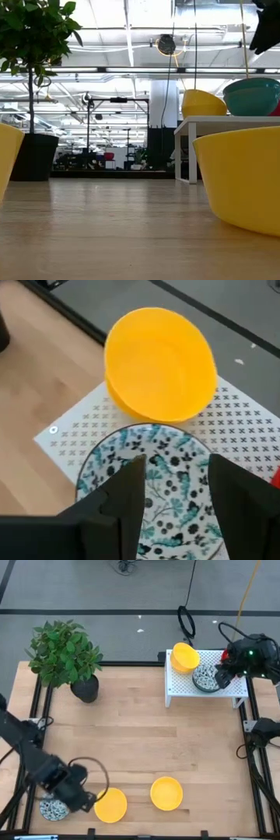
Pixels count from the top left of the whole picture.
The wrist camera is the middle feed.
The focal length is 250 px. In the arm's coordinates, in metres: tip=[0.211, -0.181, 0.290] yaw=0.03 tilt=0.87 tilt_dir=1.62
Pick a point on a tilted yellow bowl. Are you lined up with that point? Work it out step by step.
Tilted yellow bowl: pixel (160, 365)
Spot straight below the gripper: (166, 516)
Gap right in the image ≈ -0.002 m
Gap up in the image ≈ 0.167 m
Image right, in the arm's axes = (cos(yaw), sin(yaw)) = (cos(0.03), sin(0.03)) = (1.000, 0.030)
Image up, in the arm's axes = (-sin(yaw), cos(yaw)) = (-0.030, 1.000)
Move = gap right × image right + gap up × image up = -0.002 × (1.000, 0.030) + 0.167 × (-0.030, 1.000) = (-0.007, 0.167) m
Target = tip + move = (0.211, -0.181) + (-0.007, 0.167) = (0.204, -0.014) m
Distance to move = √((-0.007)² + 0.167²) = 0.167 m
Lined up (within 0.02 m)? 0.167 ≥ 0.02, so no
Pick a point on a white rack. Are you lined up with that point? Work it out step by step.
White rack: pixel (250, 420)
Spot straight below the gripper: (166, 516)
Gap right in the image ≈ 0.103 m
Gap up in the image ≈ 0.110 m
Image right, in the arm's axes = (cos(yaw), sin(yaw)) = (cos(0.03), sin(0.03)) = (1.000, 0.030)
Image up, in the arm's axes = (-sin(yaw), cos(yaw)) = (-0.030, 1.000)
Move = gap right × image right + gap up × image up = 0.103 × (1.000, 0.030) + 0.110 × (-0.030, 1.000) = (0.100, 0.113) m
Target = tip + move = (0.211, -0.181) + (0.100, 0.113) = (0.311, -0.068) m
Distance to move = √(0.100² + 0.113²) = 0.151 m
Lined up (within 0.02 m)? 0.151 ≥ 0.02, so no
